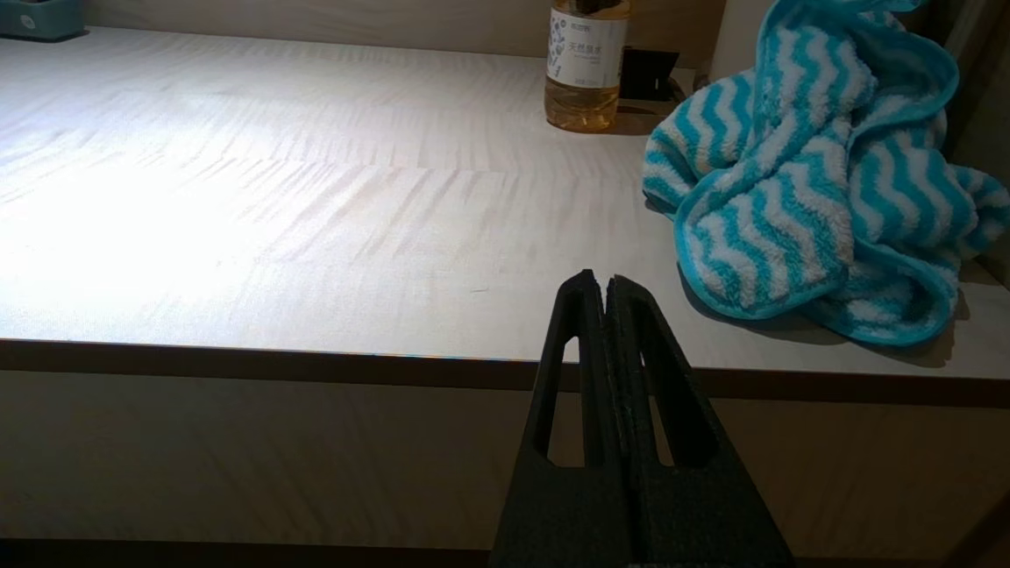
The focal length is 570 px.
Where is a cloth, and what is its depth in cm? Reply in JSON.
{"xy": [808, 189], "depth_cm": 28.3}
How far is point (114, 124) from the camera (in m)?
0.443
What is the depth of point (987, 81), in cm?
36.6
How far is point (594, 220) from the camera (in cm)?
38.0
